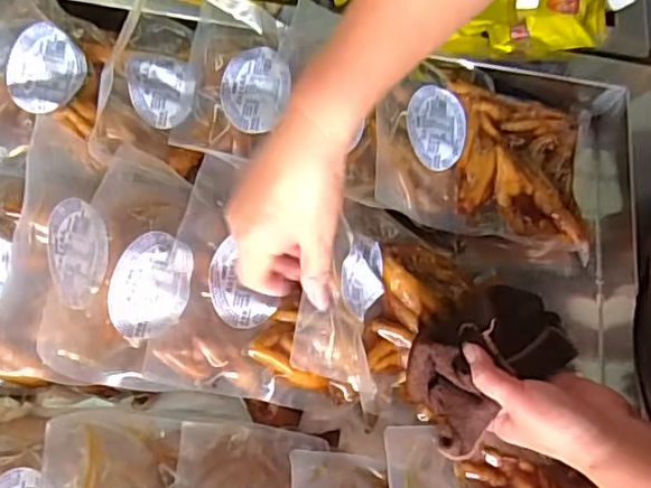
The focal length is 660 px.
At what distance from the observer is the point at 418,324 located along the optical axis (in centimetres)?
53.1

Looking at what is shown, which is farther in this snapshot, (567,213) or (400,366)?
(567,213)

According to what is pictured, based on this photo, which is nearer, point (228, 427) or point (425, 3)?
point (425, 3)

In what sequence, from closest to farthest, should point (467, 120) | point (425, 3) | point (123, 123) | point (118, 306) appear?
point (425, 3) < point (118, 306) < point (123, 123) < point (467, 120)

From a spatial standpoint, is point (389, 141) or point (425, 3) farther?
point (389, 141)

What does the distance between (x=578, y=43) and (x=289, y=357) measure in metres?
0.423

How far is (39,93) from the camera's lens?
1.736 feet

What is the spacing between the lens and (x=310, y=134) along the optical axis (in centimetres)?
38.8

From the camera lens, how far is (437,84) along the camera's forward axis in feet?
1.989

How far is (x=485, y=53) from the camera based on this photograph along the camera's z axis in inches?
25.17

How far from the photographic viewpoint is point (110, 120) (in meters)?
0.521

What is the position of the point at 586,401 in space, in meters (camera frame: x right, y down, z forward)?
(0.178, 0.107, 0.450)

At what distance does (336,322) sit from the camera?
516mm

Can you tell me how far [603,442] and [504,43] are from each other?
1.259 ft

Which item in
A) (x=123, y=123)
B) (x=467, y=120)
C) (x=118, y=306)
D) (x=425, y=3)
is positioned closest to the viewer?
(x=425, y=3)

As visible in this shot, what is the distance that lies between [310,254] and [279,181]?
5.4cm

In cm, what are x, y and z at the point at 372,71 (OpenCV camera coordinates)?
(2.7, -10.0, 38.2)

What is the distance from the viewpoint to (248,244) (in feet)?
1.355

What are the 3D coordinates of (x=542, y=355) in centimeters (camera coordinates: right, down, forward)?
(16.7, 8.6, 50.6)

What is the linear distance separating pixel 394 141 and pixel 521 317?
0.178m

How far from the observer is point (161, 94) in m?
0.551

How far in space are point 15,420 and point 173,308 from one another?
0.138 m

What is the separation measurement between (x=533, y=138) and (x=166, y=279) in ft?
1.211
